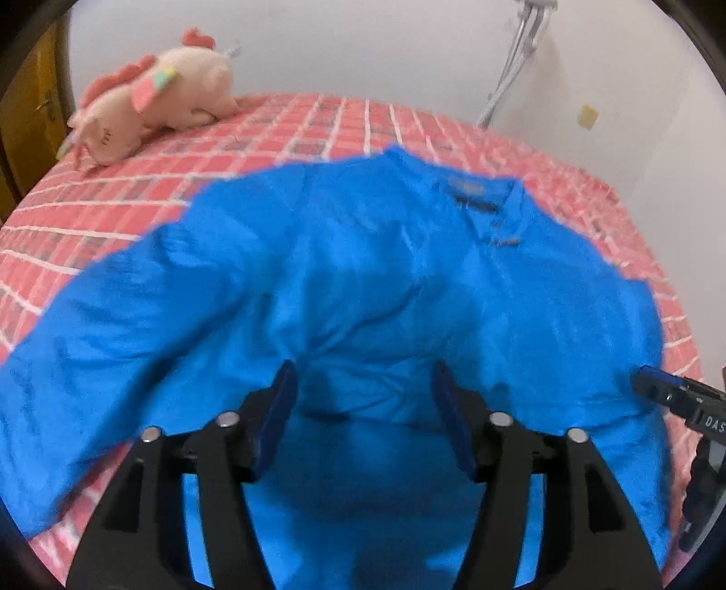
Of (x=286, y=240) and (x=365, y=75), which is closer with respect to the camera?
(x=286, y=240)

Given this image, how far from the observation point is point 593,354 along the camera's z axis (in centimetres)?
17.8

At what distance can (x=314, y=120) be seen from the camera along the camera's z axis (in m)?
0.364

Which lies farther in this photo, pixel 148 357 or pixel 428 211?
pixel 428 211

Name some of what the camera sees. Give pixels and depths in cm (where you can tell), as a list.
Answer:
- red checked cover (114,218)
- bright blue padded jacket (386,295): 16.0 cm
- pink plush toy (154,100)
- pale hose (513,68)

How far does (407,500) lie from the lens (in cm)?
10.3

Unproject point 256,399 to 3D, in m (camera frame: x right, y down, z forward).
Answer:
(-0.037, 0.035, 0.086)

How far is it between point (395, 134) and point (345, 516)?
1.460 feet

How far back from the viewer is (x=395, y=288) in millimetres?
164

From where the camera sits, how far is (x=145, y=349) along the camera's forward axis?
0.102m

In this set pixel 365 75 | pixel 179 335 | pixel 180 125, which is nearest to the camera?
pixel 179 335

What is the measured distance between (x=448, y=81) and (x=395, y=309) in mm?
919

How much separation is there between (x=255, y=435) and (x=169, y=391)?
7.5 centimetres

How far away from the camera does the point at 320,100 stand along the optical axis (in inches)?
17.33

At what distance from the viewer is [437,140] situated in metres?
0.387

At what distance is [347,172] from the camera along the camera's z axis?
230 mm

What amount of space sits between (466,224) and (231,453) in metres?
0.238

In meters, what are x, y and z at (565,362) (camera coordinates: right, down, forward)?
(0.153, 0.049, 0.168)
